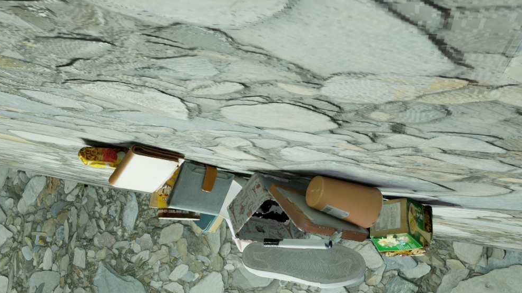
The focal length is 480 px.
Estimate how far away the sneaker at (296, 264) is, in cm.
96.8
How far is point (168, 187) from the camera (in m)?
1.02
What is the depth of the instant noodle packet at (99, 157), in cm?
98.0
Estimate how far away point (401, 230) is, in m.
0.97
